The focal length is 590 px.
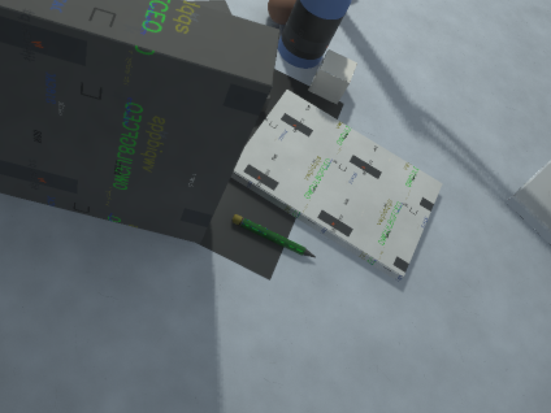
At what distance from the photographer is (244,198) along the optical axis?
1.923ft

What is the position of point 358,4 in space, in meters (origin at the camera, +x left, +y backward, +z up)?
(-0.110, -0.803, 0.270)

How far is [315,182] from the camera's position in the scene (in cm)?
61.0

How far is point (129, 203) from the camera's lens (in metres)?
0.498

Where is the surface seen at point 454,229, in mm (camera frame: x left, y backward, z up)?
(-190, -651, -24)

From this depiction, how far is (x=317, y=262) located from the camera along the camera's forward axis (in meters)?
0.575

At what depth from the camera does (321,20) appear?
645 millimetres

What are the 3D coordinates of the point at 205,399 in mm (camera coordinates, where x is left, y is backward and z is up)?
(56, -475, -155)

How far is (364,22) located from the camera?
2.582 ft

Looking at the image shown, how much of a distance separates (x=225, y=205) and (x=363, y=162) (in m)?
0.165

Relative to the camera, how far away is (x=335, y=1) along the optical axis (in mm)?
631

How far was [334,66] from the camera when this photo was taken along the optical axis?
2.194 feet

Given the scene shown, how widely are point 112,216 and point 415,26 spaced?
512 millimetres

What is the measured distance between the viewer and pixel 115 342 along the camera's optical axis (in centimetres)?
47.4
